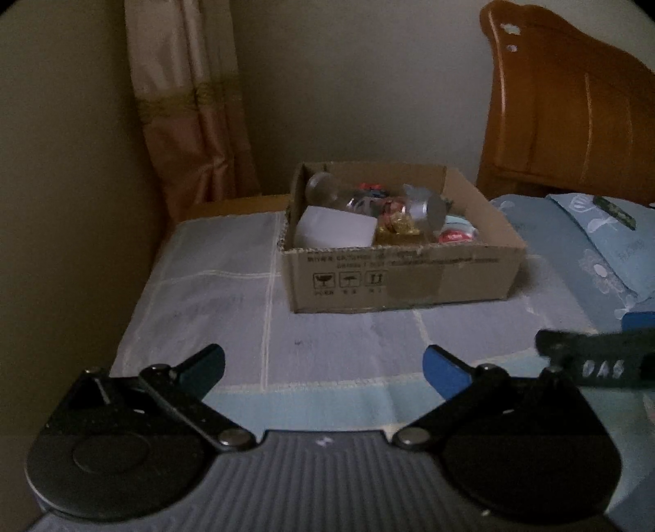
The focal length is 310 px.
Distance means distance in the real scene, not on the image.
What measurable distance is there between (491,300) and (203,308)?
1.040 ft

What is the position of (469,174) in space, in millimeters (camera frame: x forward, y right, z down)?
(917, 488, -350)

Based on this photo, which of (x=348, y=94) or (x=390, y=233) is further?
(x=348, y=94)

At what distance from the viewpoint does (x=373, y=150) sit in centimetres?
87.9

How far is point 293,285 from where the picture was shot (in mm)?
278

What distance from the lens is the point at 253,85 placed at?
74.0 cm

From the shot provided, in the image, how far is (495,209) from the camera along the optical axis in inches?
12.54

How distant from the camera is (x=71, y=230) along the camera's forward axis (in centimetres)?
36.5

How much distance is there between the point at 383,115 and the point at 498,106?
339 mm

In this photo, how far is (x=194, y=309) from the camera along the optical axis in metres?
0.304

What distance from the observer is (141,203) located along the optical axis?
1.878ft

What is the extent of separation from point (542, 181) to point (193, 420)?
97.2 centimetres

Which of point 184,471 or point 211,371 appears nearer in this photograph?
point 184,471

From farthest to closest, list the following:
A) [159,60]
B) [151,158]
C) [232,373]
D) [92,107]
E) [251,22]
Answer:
[251,22]
[151,158]
[159,60]
[92,107]
[232,373]

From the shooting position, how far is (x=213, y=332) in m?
0.283

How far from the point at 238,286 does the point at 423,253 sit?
200 millimetres

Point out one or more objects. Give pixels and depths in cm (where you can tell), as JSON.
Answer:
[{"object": "cardboard box", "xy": [400, 278], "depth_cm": 27.7}, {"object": "clear jar", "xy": [324, 188]}, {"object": "white container", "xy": [335, 231], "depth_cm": 31.6}, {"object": "striped bedsheet", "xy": [213, 311], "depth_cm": 30.4}, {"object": "red-labelled lid", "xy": [456, 236]}]

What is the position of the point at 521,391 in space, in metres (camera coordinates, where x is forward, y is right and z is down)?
(0.080, 0.064, 0.037)
